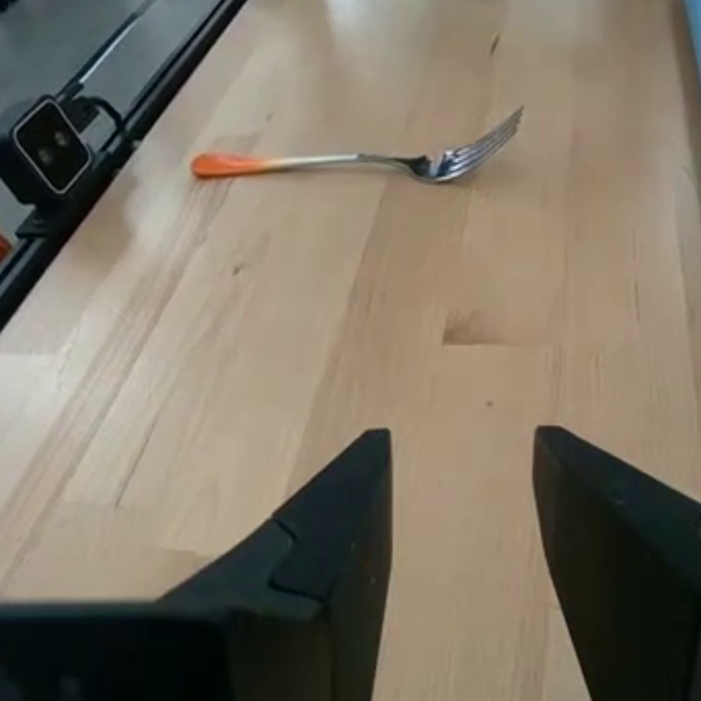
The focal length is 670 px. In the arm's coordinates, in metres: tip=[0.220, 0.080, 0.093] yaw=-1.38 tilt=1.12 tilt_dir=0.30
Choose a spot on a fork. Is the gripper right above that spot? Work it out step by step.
Fork: pixel (358, 159)
Where the gripper would land: (526, 663)
Error right in the picture: about -0.059 m
Error up in the picture: about 0.263 m
Picture right, in the arm's axes = (cos(yaw), sin(yaw)) = (cos(-1.38), sin(-1.38)) = (0.190, -0.982)
Picture up, in the arm's axes = (-sin(yaw), cos(yaw)) = (0.982, 0.190)
Move = error right * picture right + error up * picture up = -0.059 * (0.190, -0.982) + 0.263 * (0.982, 0.190) = (0.247, 0.108) m
Target = tip + move = (0.220, 0.080) + (0.247, 0.108) = (0.467, 0.188) m
Distance to move = sqrt(0.247^2 + 0.108^2) = 0.270 m
Lined up (within 0.02 m)? 0.270 >= 0.02, so no
